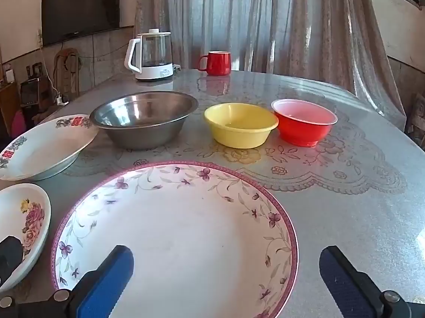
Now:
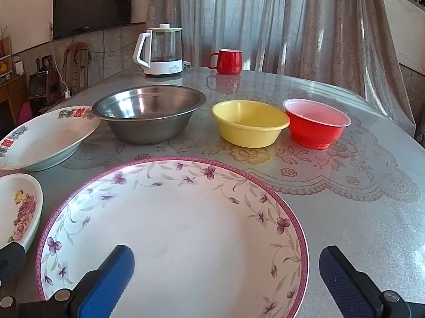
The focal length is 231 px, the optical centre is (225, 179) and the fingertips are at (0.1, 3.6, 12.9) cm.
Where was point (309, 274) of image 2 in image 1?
[298, 262]
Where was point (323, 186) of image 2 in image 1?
[311, 182]
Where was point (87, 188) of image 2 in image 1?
[92, 194]
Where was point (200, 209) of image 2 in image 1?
[198, 209]
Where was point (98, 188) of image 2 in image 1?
[103, 193]
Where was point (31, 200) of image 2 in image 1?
[38, 208]
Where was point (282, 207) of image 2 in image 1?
[273, 203]
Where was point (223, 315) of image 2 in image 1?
[224, 302]
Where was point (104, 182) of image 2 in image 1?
[108, 188]
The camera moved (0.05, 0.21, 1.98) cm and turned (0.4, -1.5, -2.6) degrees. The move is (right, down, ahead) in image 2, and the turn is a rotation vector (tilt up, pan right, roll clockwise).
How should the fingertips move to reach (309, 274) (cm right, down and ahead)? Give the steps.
Same point in image 1: (298, 262)
Lens distortion: too large to triangulate
Estimated depth: about 16.8 cm
Right of the camera: about 6.8 cm
Down from the camera: about 7.8 cm
From the fingertips = (right, down, depth) - fingertips = (6.8, 7.8, 16.8) - (0.1, 3.6, 12.9) = (6.7, 4.2, 3.9) cm
Would the fingertips close on that exact spot? no
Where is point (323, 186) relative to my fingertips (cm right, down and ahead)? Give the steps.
Same point in image 1: (311, 182)
Lens distortion: small
With the camera's turn undone = (311, 182) rotated by (-0.4, 1.5, 2.6) degrees = (318, 188)
Disparity in x = 318 - 323 = -5 px, too small to triangulate
Estimated depth: about 26.7 cm
Right of the camera: about 12.0 cm
Down from the camera: about 0.9 cm
From the fingertips = (right, down, depth) - fingertips = (12.0, 0.9, 26.7) - (0.1, 3.6, 12.9) = (11.9, -2.7, 13.8) cm
Would the fingertips close on that exact spot? no
